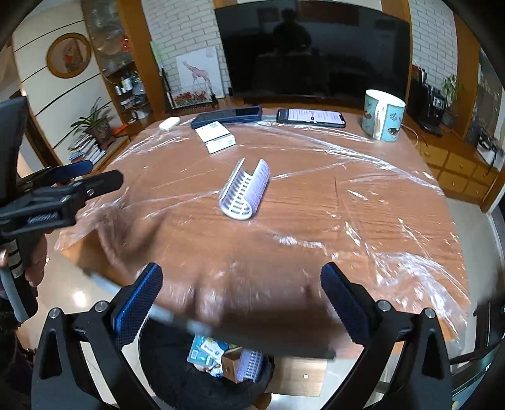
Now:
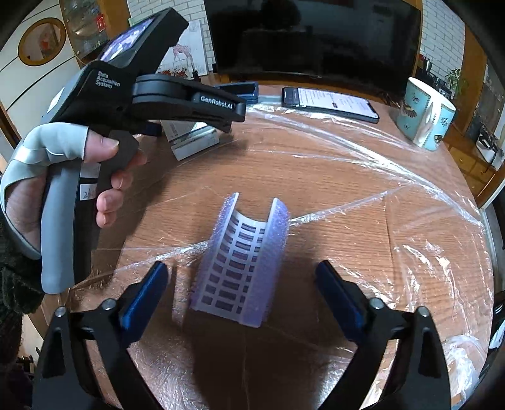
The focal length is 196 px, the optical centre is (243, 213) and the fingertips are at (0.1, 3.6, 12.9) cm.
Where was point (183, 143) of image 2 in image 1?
[213, 143]
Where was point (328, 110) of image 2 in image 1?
[307, 122]
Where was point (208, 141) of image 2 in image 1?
[229, 142]
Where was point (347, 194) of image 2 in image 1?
[308, 165]
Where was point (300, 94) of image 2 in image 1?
[289, 113]
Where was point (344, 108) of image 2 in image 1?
[319, 120]
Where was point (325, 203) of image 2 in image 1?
[294, 169]
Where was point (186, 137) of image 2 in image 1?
[215, 140]
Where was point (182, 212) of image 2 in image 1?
[212, 177]
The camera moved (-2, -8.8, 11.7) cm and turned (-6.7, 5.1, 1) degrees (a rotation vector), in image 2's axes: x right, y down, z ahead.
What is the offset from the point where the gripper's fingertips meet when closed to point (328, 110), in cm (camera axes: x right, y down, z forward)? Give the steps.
Match in image 1: (307, 122)
Lens distortion: too large to triangulate
Depth ≈ 22.2 cm
Right of the camera ≈ 11.7 cm
Down from the camera ≈ -14.1 cm
Offset = (right, down, depth) - fingertips = (11.7, -14.1, 22.2) - (0.1, 3.6, 12.9) = (11.6, -17.7, 9.3) cm
If I closed now, would that point be between the fingertips? no
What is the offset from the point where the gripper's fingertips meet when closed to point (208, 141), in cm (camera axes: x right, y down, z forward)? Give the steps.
Match in image 1: (229, 142)
Lens distortion: small
Corrected for the turn = (229, 142) rotated by (6.7, -5.1, -1) degrees = (209, 114)
Disparity in y = 114 - 141 = -27 px
Pixels from centre = 114 - 213 = -99 px
Depth = (focal length × move down - pixels from centre × move ahead) / disparity = (196 × (-8.8) - (-99) × 11.7) / (-27) = (-1724.8 - (-1158.3)) / (-27) = -566.5 / (-27) = 21.0 cm
Right of the camera ≈ -4.0 cm
Down from the camera ≈ -8.2 cm
Offset = (right, down, depth) - fingertips = (-4.0, -8.2, 21.0) - (0.1, 3.6, 12.9) = (-4.1, -11.8, 8.1) cm
If I closed now, would that point be between the fingertips? no
